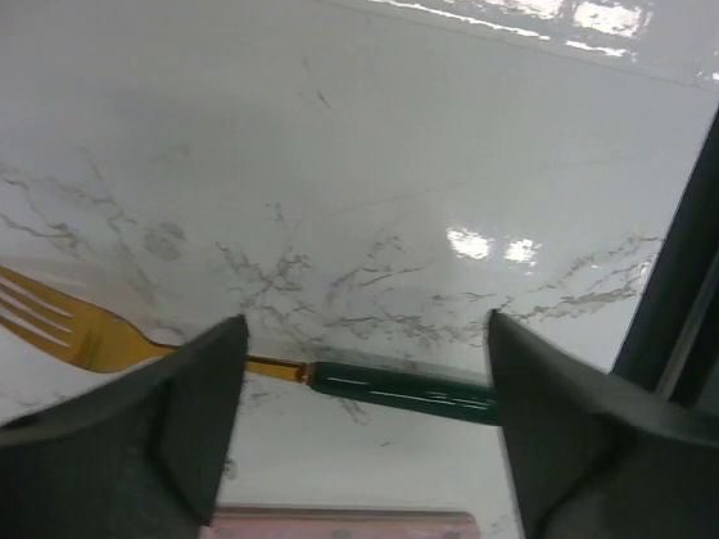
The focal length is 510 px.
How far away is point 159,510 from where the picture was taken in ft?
0.292

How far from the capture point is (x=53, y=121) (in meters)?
0.148

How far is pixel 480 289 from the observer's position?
0.578ft

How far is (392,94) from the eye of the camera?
0.151 meters

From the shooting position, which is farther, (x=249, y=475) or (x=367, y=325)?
(x=249, y=475)

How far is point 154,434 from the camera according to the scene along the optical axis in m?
0.087

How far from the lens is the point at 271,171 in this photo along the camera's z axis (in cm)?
15.7

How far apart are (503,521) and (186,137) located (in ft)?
0.651

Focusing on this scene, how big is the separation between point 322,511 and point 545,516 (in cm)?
12.9

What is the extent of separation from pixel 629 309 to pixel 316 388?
118mm

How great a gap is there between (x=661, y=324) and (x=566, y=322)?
0.038 metres

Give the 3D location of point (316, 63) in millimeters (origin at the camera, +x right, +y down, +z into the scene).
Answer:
(-13, -60, 147)

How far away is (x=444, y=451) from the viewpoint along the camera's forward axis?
0.200 metres

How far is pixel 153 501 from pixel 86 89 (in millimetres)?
117

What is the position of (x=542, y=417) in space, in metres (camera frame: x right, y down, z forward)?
(0.037, 0.030, 0.101)

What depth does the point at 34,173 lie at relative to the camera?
0.152 m

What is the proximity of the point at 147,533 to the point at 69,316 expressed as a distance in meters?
0.093

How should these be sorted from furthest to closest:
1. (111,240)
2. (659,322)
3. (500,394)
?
(659,322) → (111,240) → (500,394)

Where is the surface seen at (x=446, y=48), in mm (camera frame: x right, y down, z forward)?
(26, -66, 147)

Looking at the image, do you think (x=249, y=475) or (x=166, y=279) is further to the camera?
(x=249, y=475)

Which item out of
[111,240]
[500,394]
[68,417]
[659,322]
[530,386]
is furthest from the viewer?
[659,322]

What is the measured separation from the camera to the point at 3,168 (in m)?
0.151

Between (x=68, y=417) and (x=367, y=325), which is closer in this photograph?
(x=68, y=417)
